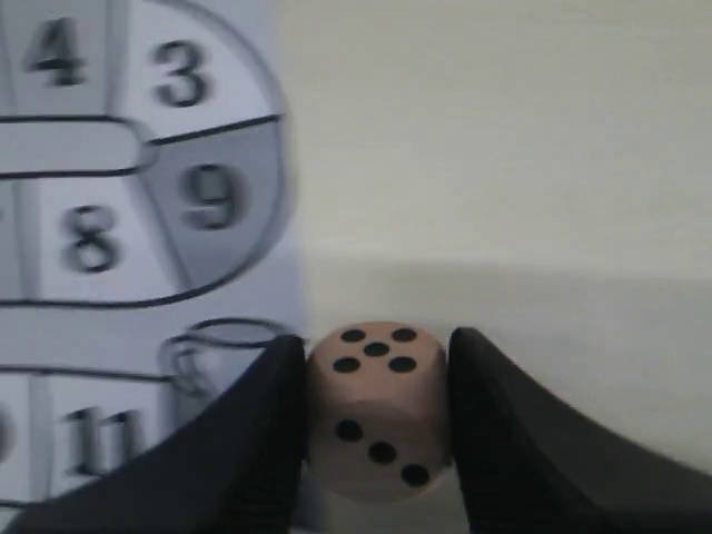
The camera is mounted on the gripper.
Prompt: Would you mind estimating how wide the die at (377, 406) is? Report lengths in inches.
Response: 1 in

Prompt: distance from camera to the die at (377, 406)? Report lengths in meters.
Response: 0.11 m

